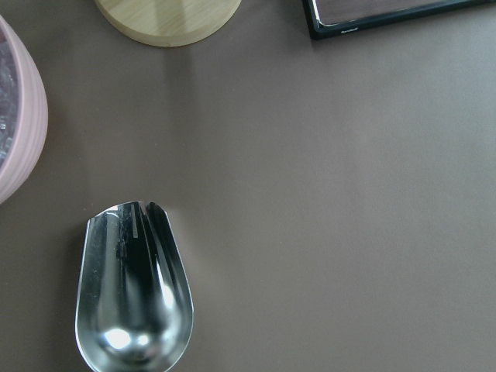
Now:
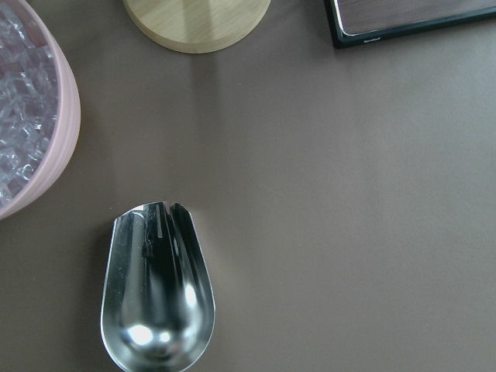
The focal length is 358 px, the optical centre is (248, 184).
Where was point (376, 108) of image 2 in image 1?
[355, 101]
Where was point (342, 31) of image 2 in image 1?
[319, 22]
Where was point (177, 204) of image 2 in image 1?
[152, 204]
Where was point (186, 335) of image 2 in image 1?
[165, 337]
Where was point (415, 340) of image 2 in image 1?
[397, 334]
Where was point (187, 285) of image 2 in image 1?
[165, 286]
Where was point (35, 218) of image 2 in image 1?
[5, 222]
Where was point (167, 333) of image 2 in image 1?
[145, 336]
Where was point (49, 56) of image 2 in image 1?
[10, 51]
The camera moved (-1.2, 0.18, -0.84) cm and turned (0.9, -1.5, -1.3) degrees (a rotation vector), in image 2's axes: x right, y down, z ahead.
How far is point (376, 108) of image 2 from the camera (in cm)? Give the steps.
Same point in image 1: (355, 101)
Lens distortion: small
With the camera's turn undone = (355, 101) rotated by (-0.9, 1.5, 1.3) degrees = (367, 109)
Shift in x = 367 - 376 = -9 px, too small to triangulate
Depth by eye ≈ 34.7 cm
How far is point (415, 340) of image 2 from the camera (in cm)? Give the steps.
Same point in image 1: (397, 334)
Lens distortion: small
With the camera's turn undone = (397, 334) rotated by (-0.9, 1.5, 1.3) degrees = (406, 346)
Shift in x = 406 - 415 = -9 px, too small to triangulate
Depth by eye ≈ 33.7 cm
